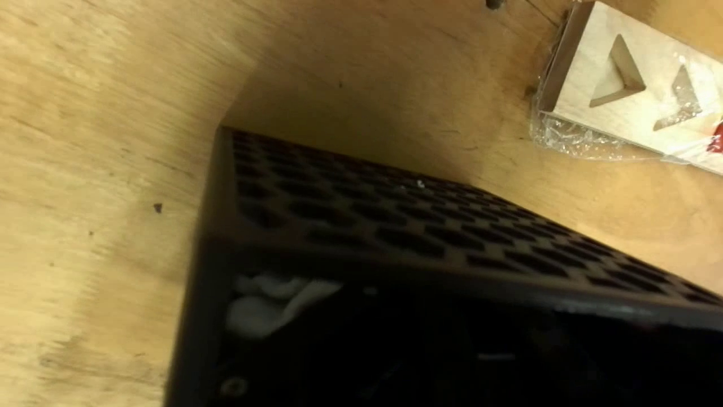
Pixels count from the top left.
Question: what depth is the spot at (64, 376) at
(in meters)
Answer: It's about 0.186 meters away.

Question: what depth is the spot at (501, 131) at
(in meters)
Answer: It's about 0.217 meters away.

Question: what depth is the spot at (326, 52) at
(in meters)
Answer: It's about 0.179 meters away.

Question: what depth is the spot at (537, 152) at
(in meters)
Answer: It's about 0.228 meters away.

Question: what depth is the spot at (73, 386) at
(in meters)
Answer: It's about 0.189 meters away.

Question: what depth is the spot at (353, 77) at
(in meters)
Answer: It's about 0.186 meters away.

